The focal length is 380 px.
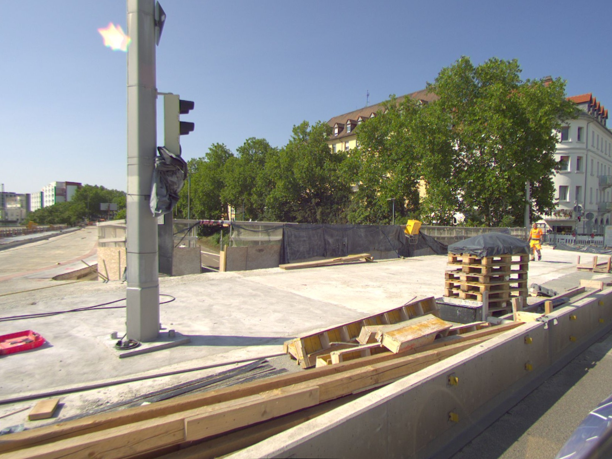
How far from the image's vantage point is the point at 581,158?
1831 inches

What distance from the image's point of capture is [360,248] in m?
16.3

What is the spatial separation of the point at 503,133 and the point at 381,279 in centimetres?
2605

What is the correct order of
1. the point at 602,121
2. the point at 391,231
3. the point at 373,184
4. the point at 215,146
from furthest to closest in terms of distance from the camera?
1. the point at 215,146
2. the point at 602,121
3. the point at 373,184
4. the point at 391,231

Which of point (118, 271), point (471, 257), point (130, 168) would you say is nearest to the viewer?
point (130, 168)

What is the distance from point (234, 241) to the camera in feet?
39.3

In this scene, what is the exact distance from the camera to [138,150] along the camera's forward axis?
15.8ft

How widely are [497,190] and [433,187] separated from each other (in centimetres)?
539

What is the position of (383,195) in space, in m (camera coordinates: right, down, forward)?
(7.80, -3.28, 38.32)

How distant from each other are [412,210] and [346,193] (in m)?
11.0

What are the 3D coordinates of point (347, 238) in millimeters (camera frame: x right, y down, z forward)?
(1722, 370, 15779)

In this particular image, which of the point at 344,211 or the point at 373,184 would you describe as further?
the point at 344,211

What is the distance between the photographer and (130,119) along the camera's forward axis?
4.78m

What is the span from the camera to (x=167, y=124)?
4924 mm

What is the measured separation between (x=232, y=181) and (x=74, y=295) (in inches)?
2487

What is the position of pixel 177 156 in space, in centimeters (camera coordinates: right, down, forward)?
(-170, -93, 497)

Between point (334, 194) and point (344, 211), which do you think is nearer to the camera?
point (344, 211)

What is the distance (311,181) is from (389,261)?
37.7 metres

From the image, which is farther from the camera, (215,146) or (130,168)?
(215,146)

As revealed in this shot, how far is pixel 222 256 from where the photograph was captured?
1214 cm

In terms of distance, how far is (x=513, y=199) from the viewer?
33.4 meters

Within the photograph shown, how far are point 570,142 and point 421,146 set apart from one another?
76.2ft

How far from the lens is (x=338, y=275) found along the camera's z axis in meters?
10.8
